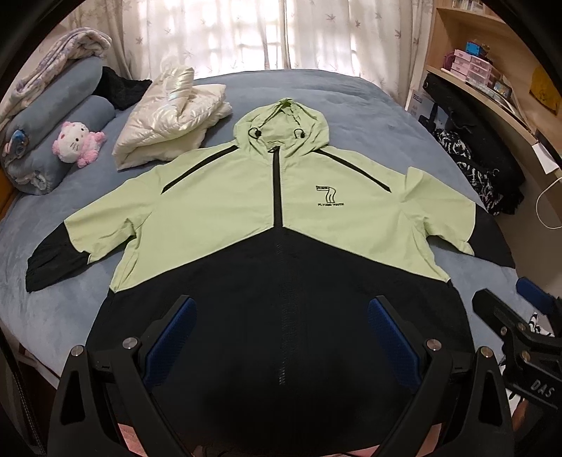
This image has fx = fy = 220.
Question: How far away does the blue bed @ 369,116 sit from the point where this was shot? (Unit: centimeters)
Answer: Somewhere near 61.5 cm.

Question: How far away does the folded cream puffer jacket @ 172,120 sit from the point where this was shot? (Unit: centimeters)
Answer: Somewhere near 38.1 cm.

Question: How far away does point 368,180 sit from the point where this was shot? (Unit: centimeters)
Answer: Somewhere near 41.5 cm.

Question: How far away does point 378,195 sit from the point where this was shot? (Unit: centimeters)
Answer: Somewhere near 38.9 cm.

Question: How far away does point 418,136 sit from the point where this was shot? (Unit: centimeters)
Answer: Somewhere near 56.8 cm.

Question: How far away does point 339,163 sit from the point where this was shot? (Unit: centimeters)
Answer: Somewhere near 44.1 cm.

